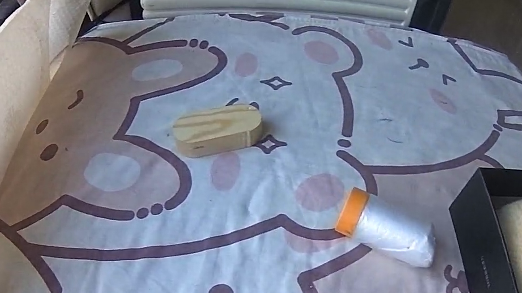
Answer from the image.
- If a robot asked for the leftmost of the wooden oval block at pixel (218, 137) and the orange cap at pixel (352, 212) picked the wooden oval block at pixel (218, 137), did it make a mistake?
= no
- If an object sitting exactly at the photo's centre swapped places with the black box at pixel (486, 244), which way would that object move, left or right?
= right
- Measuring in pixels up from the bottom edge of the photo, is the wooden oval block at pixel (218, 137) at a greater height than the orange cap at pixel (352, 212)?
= yes
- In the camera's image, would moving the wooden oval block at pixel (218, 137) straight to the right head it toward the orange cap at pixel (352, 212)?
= yes
